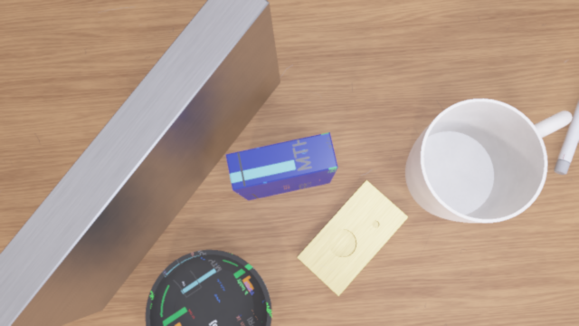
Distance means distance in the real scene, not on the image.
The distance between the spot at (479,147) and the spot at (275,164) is 7.3 inches.
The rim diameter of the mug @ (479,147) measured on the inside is 3.1 inches.
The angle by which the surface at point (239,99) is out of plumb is 0 deg.
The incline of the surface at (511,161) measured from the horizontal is 85 deg.
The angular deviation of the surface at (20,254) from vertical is 90 deg.
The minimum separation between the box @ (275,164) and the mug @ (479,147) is 2.2 inches.
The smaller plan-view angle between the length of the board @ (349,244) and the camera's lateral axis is 47 deg.
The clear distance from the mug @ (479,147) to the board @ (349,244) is 0.5 inches.
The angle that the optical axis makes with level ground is 81 deg.
